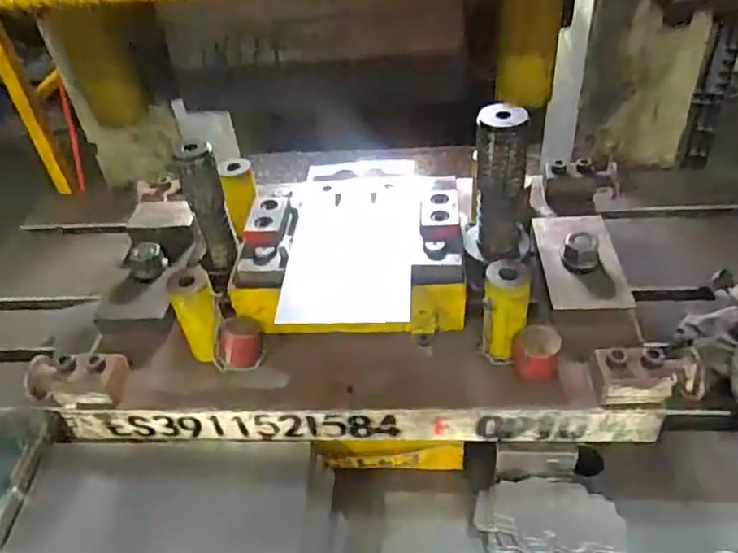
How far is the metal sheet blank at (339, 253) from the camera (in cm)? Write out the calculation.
Opposite edges: (348, 178), (347, 323)
Real size ≈ 14.9 cm
Size in pixels = √((348 − 347)² + (323 − 178)²) = 145 px
Focal length ≈ 620 px
Distance from the camera = focal length × real size ÷ size in pixels = 620 × 14.9 ÷ 145 = 63.7 cm
